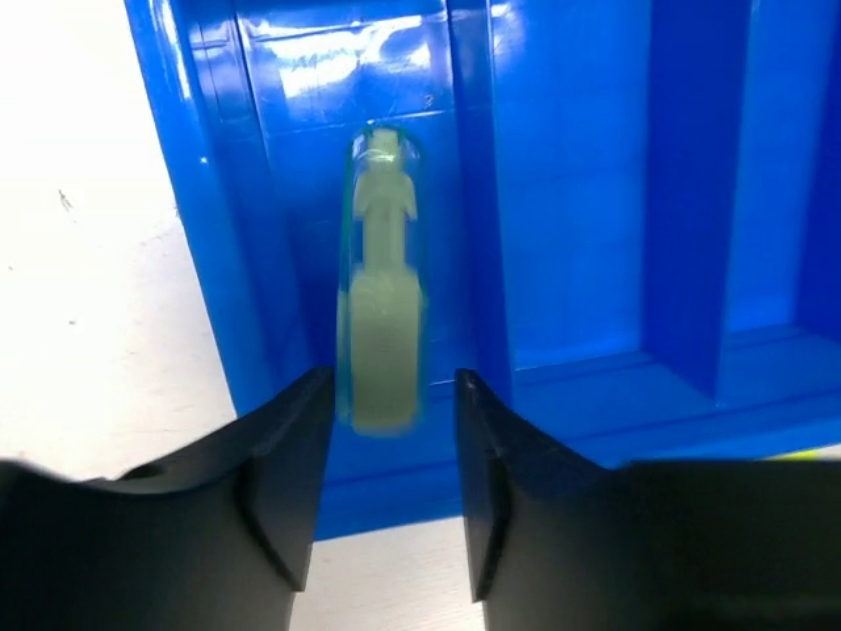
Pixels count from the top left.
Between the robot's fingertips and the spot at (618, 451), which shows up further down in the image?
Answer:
the spot at (618, 451)
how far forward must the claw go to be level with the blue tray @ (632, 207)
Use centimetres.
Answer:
10.4
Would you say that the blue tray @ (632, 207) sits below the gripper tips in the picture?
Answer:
no
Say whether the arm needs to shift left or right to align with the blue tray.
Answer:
right
